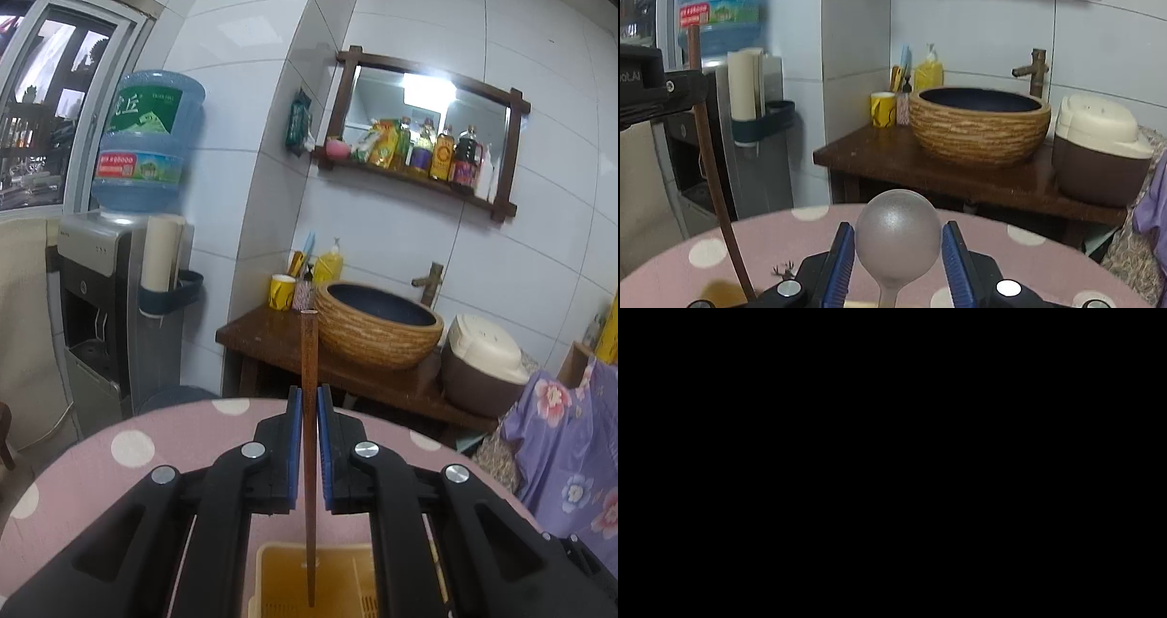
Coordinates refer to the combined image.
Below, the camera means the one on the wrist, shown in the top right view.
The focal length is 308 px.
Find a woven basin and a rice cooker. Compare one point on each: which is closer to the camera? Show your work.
Woven basin: at (982, 123), depth ≈ 64.0 cm
Rice cooker: at (1101, 148), depth ≈ 48.3 cm
Depths: 48.3 < 64.0
Closer to the camera: rice cooker
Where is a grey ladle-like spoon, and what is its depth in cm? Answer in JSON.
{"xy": [898, 240], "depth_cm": 12.2}
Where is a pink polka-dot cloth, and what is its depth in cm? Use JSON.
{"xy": [1049, 244], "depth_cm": 44.1}
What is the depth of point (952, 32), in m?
1.01
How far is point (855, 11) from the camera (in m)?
0.88
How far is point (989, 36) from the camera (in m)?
0.97
